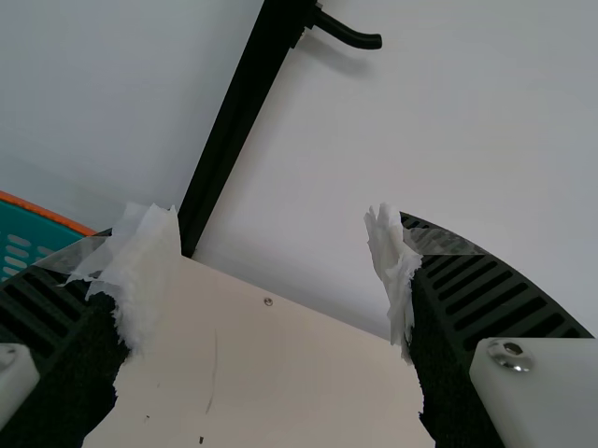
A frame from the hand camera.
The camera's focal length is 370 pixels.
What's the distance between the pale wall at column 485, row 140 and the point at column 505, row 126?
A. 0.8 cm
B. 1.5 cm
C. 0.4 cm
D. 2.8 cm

D.

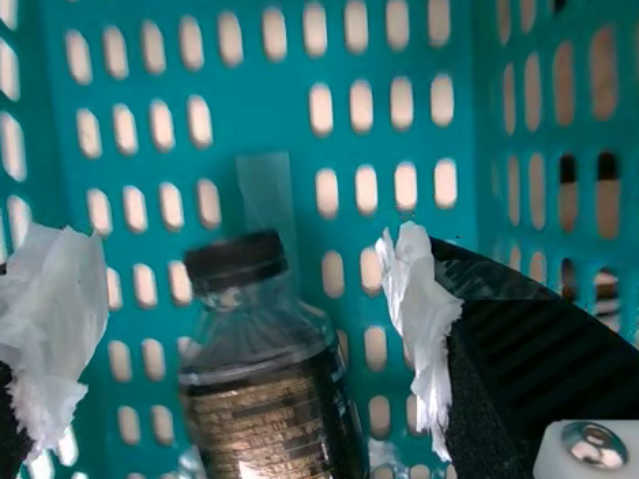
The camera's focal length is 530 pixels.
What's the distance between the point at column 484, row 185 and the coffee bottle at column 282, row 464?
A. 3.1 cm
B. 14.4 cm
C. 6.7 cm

B.

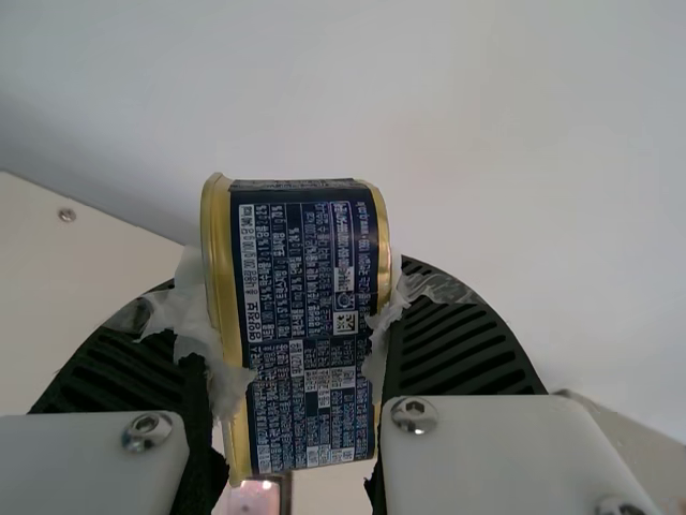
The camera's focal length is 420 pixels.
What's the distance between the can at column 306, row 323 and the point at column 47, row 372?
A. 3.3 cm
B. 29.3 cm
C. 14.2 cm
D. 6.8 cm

B.

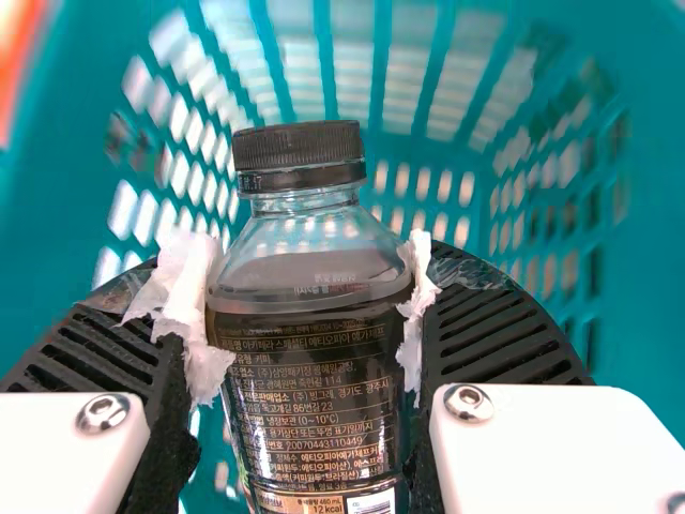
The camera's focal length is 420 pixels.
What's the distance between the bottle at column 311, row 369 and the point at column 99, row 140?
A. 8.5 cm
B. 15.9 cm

B.

